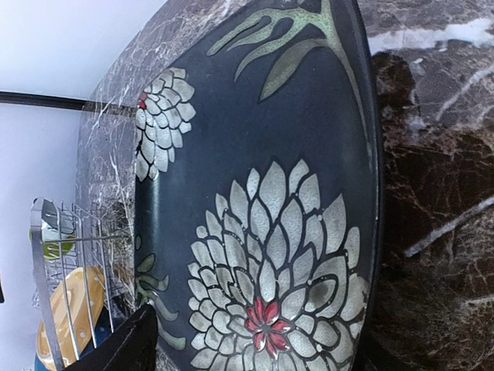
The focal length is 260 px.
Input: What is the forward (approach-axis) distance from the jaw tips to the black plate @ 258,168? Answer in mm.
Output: ~47 millimetres.
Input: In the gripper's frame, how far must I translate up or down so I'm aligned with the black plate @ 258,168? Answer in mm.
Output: Up by 44 millimetres.
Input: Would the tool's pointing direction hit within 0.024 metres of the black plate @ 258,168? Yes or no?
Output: No.
